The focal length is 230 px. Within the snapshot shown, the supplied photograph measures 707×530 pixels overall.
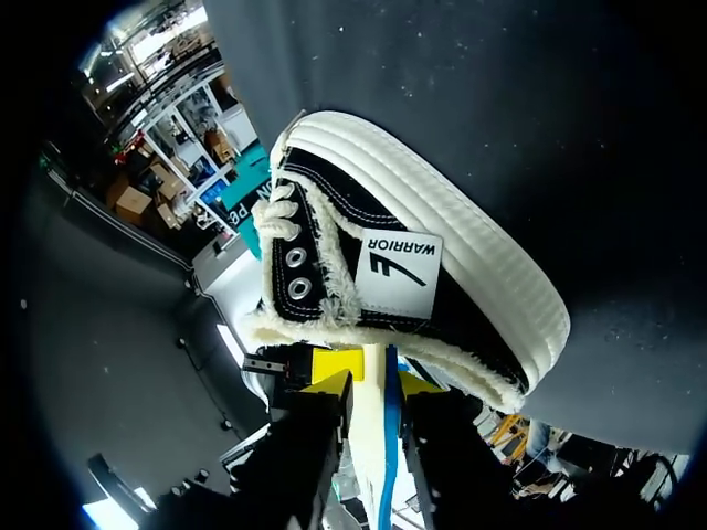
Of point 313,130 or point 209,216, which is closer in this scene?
point 313,130

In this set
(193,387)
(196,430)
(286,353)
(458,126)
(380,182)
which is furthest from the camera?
(193,387)

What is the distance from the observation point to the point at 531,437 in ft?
3.86

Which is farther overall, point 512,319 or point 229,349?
point 229,349

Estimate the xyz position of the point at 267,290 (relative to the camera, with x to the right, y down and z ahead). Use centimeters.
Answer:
(-4.6, 0.5, 10.0)

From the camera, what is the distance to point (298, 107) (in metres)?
0.16

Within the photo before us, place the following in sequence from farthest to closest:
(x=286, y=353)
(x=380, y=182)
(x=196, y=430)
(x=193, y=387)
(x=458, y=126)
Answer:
1. (x=193, y=387)
2. (x=196, y=430)
3. (x=286, y=353)
4. (x=380, y=182)
5. (x=458, y=126)

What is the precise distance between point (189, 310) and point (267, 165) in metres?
3.48

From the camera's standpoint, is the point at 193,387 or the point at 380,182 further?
the point at 193,387

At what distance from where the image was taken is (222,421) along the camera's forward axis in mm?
2252

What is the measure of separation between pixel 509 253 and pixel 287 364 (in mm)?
204

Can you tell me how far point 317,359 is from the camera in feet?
0.50

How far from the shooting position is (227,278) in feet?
9.87

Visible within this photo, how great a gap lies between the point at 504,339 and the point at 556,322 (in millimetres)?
30

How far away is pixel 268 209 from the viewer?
0.425 ft

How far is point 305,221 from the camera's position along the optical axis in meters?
0.12

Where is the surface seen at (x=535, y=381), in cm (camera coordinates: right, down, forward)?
(7.8, 4.7, 8.1)

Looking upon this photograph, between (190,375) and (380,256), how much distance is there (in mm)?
3474

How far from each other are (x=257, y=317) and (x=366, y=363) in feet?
0.23

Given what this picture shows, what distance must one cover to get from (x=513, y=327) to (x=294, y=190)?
5.40 inches

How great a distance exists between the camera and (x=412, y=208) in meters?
0.10

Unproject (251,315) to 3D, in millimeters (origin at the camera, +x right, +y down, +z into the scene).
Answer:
(-58, 17, 104)

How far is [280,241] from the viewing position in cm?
11.6
